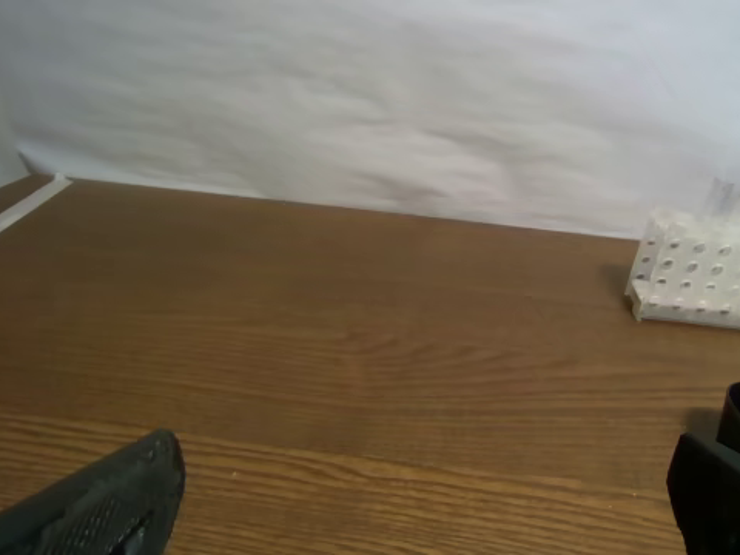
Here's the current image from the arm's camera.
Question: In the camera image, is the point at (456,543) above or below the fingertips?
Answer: Below.

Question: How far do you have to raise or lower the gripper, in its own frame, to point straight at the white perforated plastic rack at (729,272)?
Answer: Down by 11.5 centimetres.

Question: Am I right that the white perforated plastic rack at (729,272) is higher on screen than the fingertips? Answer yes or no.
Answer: Yes.

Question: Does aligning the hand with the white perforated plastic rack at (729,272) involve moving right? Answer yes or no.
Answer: Yes.

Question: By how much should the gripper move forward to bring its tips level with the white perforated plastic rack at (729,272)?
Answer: Approximately 33.7 centimetres.

